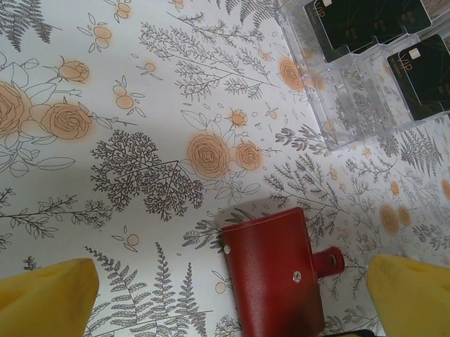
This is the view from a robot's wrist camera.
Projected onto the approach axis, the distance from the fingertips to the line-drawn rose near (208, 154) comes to 0.145 meters.
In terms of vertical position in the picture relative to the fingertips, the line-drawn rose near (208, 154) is further up.
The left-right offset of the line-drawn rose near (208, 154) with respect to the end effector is 0.018 meters to the left.
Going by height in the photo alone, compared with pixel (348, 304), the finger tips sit higher.
